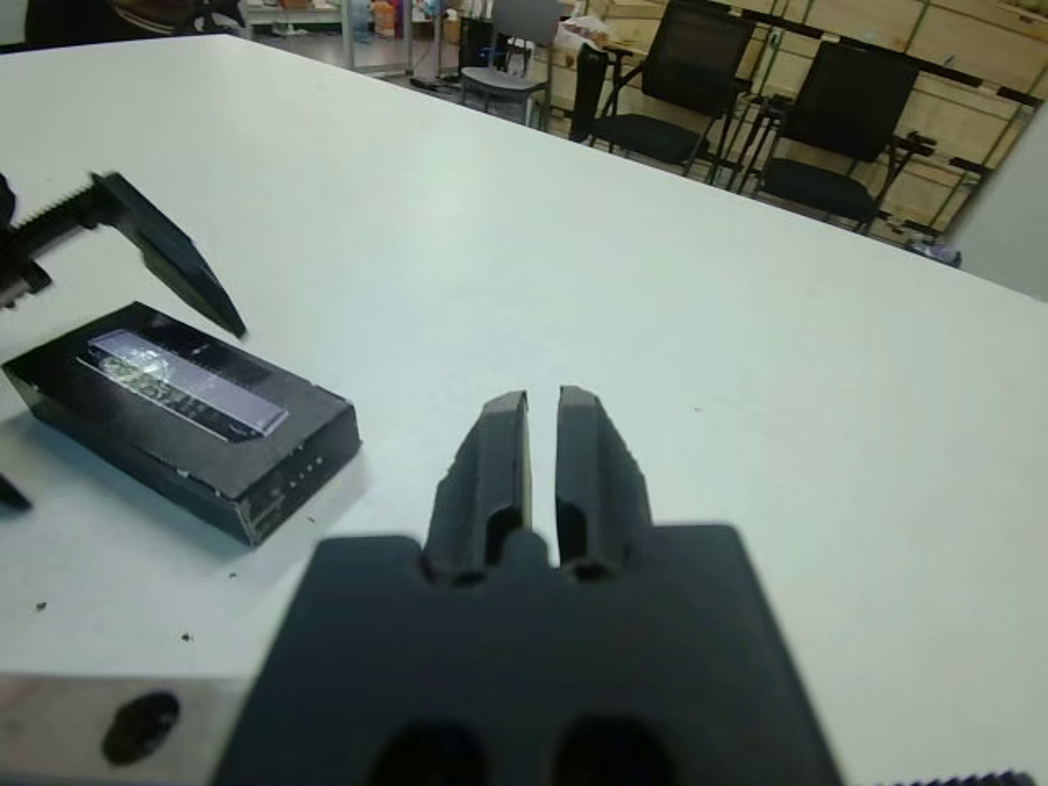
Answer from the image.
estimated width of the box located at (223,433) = 60 mm
